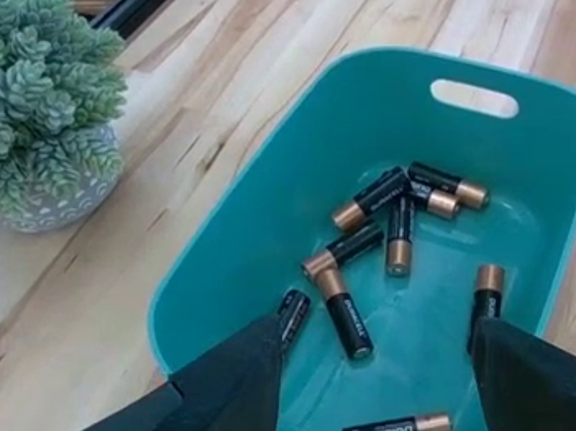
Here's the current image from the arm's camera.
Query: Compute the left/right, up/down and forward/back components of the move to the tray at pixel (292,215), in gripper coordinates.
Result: 1.2 inches to the left, 0.9 inches down, 7.0 inches forward.
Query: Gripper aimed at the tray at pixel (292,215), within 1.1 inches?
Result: No.
